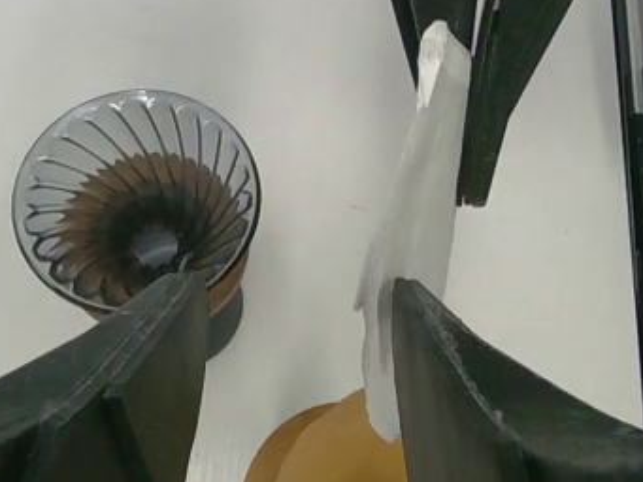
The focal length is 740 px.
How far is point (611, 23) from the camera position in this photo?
637 millimetres

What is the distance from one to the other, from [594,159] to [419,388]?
21.06 inches

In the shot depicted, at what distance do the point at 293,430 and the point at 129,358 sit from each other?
0.883 ft

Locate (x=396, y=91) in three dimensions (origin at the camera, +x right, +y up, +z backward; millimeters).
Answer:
(61, 121, -591)

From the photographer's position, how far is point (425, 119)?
7.18 inches

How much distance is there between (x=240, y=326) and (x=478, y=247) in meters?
0.184

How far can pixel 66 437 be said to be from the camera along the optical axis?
0.234ft

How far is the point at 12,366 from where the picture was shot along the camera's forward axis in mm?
490

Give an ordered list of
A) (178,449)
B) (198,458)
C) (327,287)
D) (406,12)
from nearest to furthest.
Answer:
(178,449) → (406,12) → (198,458) → (327,287)

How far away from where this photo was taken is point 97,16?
0.589 meters

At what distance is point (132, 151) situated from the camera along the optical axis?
0.368 metres

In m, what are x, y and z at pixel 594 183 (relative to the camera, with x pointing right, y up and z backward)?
(0.215, 0.046, -0.579)

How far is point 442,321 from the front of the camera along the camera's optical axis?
0.114 m

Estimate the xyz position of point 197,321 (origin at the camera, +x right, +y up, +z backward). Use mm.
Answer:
(-23, -15, -137)

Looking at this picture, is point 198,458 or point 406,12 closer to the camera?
point 406,12

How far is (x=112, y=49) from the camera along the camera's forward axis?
58.0 centimetres

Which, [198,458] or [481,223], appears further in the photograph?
[481,223]

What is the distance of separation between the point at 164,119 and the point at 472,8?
210mm

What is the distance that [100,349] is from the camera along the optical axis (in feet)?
0.330

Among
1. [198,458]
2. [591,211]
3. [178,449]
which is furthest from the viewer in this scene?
[591,211]

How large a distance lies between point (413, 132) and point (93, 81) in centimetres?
44.5

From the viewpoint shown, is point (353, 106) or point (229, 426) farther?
point (353, 106)

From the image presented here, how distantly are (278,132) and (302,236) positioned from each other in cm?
8.7
